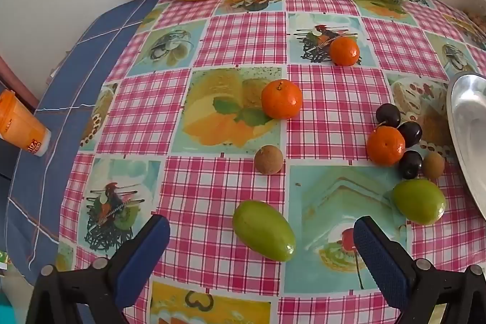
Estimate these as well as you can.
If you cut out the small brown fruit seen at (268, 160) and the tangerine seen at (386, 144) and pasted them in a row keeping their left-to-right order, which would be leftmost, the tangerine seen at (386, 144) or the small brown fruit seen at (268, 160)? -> the small brown fruit
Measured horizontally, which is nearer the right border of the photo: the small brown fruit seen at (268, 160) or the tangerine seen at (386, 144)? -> the tangerine
